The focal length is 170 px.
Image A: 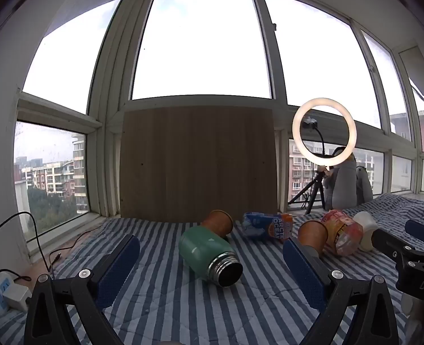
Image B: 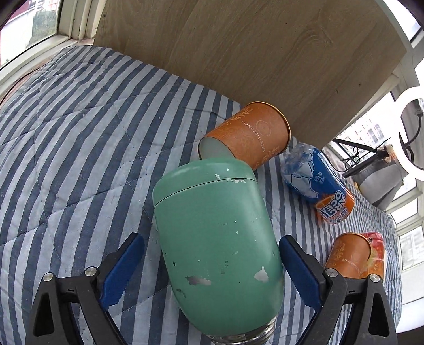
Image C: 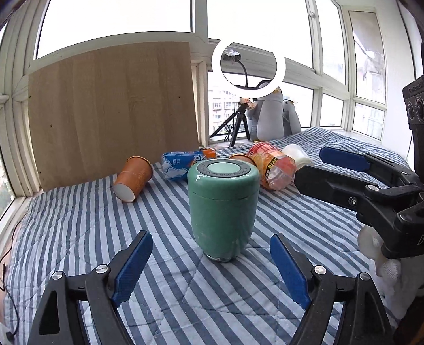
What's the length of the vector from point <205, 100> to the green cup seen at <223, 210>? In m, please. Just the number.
0.551
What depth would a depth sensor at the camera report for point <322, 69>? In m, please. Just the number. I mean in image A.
0.669
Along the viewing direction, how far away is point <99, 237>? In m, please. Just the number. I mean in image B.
0.103
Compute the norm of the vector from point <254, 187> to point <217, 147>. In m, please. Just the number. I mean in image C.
0.517
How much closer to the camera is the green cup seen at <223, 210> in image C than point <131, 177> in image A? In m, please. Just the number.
0.396
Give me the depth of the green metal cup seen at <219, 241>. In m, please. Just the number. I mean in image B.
0.080
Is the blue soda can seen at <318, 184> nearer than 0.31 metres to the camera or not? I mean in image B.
Yes.
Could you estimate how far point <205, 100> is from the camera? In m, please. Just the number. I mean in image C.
0.618
